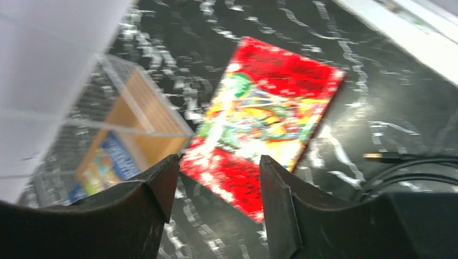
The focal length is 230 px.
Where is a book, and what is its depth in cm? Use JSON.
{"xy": [277, 87], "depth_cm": 27.7}
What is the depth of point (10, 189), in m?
0.69
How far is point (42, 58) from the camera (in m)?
0.49
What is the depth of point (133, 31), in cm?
45.6
